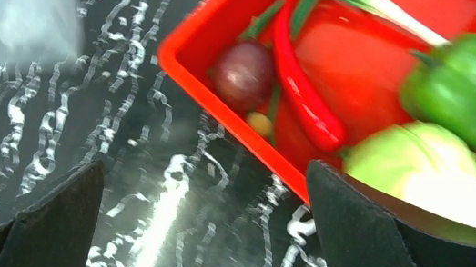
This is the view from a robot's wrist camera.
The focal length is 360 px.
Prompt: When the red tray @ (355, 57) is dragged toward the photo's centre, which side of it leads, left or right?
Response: Left

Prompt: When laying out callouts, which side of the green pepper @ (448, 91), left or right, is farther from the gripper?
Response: Right

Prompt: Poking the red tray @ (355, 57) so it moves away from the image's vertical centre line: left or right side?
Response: Left

